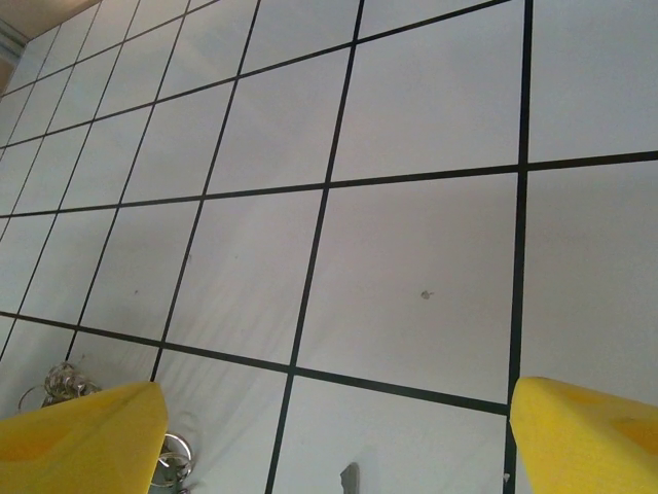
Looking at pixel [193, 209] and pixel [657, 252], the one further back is pixel [193, 209].
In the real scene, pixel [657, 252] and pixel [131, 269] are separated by 30.1 centimetres, point to point.
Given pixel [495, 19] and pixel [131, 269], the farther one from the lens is pixel [131, 269].
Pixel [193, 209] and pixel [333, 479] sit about 19.1 centimetres from each other.
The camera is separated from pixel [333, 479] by 17.2 centimetres.
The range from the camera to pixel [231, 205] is 26.2 centimetres.
